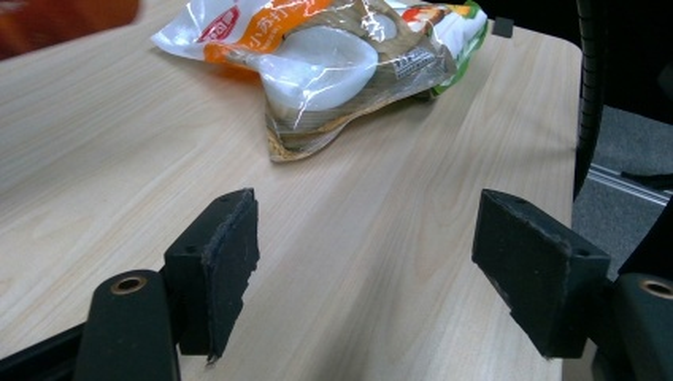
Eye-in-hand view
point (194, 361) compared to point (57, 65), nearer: Point (194, 361)
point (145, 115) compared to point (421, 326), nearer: Point (421, 326)
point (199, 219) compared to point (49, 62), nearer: Point (199, 219)
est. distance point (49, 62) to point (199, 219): 294 millimeters
